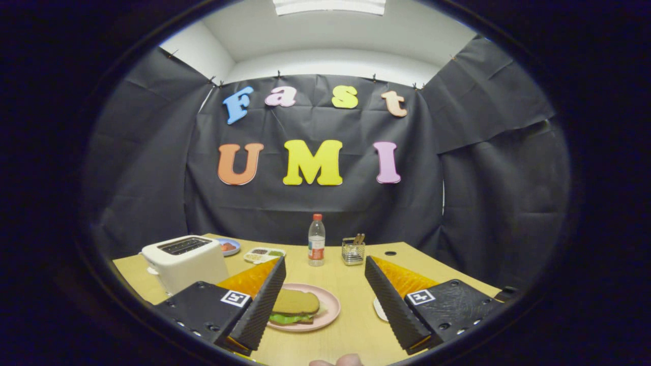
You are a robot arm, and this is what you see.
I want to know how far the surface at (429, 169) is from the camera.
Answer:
38.3 in.
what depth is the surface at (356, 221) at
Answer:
38.5 in.
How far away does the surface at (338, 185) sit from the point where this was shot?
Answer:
39.2 in.
